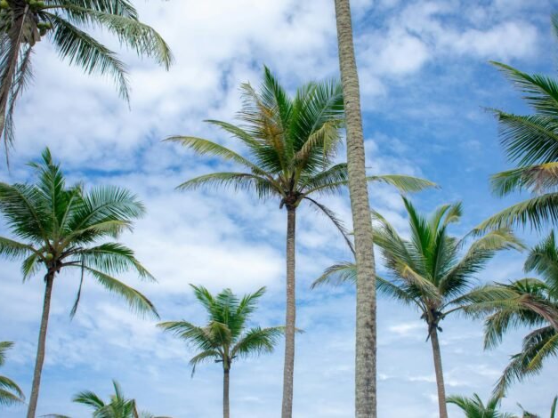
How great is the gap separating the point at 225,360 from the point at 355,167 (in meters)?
17.4

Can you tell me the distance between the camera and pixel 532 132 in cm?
1413

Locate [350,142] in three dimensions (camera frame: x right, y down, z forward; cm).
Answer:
(103, -96, 890)

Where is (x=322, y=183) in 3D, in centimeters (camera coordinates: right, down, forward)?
(119, -69, 1677)

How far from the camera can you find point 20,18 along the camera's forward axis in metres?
13.1

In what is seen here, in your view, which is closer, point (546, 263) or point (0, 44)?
point (0, 44)

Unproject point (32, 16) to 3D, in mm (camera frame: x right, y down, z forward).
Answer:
(-5352, -4184, 13395)

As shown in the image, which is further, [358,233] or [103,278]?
[103,278]

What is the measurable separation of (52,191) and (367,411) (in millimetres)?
13384

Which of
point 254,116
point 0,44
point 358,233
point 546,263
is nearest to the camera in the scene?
point 358,233

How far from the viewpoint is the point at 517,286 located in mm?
21375

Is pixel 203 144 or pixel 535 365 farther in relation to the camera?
pixel 535 365

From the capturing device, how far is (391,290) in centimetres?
1955

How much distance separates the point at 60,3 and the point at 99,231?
6483 mm

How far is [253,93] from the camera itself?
55.0ft

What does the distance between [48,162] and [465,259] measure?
512 inches

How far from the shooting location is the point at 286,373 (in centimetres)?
1471

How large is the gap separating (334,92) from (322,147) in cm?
213

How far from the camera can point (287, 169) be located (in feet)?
54.3

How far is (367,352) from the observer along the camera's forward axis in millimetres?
7541

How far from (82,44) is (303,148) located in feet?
19.4

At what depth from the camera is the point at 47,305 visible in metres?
17.0

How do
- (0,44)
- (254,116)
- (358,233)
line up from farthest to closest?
(254,116) → (0,44) → (358,233)
